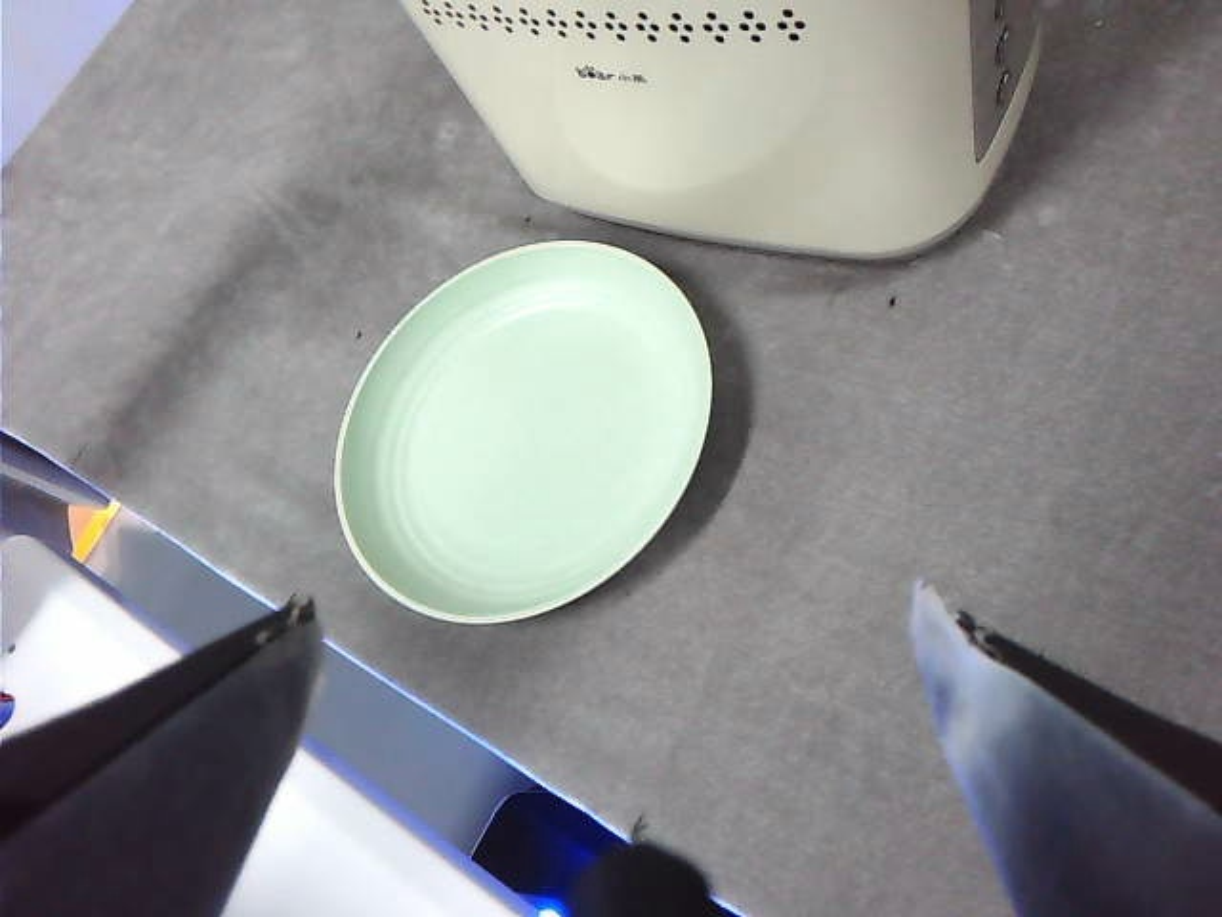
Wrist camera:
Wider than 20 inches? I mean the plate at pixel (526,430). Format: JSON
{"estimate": false}
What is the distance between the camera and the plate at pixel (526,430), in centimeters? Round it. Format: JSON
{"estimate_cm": 43}
